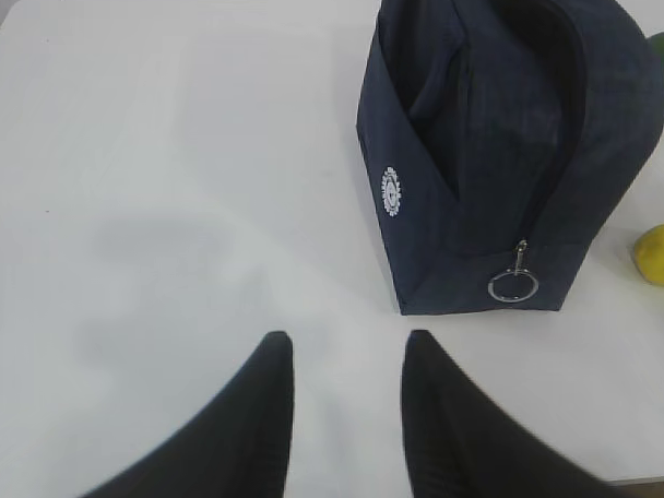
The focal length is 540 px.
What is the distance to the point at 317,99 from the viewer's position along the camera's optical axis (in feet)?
1.669

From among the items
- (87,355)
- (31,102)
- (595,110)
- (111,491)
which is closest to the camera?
(111,491)

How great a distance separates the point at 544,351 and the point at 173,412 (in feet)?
0.795

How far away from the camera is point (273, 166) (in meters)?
0.456

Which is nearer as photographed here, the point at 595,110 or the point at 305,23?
the point at 595,110

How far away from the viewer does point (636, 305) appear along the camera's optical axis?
1.265 ft

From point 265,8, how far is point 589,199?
1.476 ft

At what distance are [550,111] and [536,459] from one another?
221 millimetres

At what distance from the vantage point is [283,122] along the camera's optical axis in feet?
1.602

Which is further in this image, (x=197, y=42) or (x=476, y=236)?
(x=197, y=42)

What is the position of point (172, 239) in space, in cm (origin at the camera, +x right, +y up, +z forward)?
(-12.1, 0.7, 40.9)

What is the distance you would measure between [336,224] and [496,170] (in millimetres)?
172

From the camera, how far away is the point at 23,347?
14.03 inches

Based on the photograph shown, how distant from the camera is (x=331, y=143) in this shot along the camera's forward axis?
47.4 cm

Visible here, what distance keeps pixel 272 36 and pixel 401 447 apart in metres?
0.434

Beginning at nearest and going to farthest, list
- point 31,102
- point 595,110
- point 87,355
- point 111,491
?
point 111,491 < point 595,110 < point 87,355 < point 31,102

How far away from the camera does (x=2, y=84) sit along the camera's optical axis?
51.1cm

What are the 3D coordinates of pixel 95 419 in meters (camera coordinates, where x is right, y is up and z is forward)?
(-0.141, -0.102, 0.330)

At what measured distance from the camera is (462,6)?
0.264m

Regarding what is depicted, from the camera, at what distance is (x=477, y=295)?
346 millimetres

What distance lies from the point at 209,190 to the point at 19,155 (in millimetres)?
167

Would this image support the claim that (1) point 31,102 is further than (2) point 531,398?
Yes

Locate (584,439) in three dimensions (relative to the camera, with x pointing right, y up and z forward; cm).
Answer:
(15.2, -11.5, 33.0)
